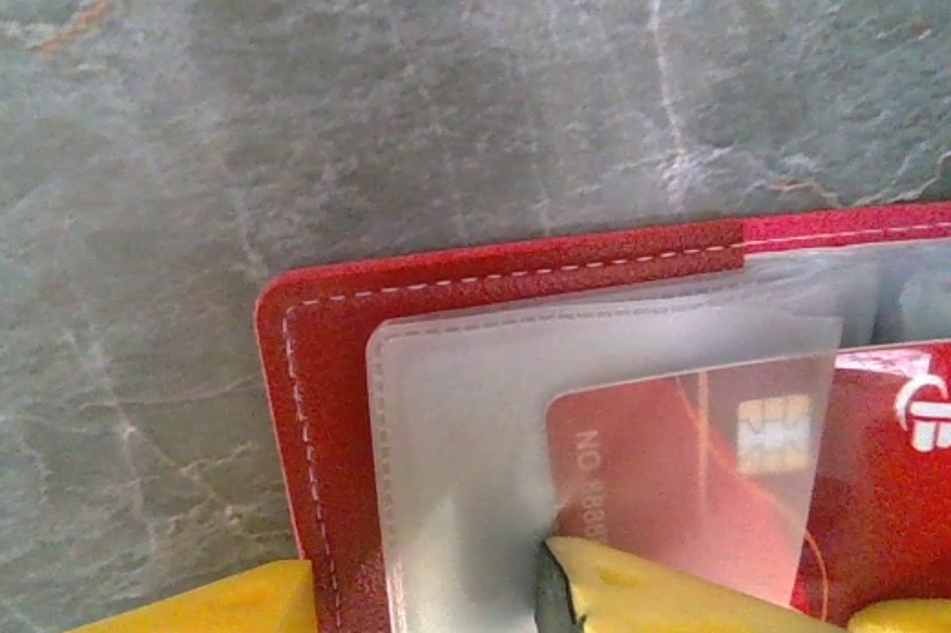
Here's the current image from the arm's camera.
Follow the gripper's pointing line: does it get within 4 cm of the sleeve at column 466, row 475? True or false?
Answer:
true
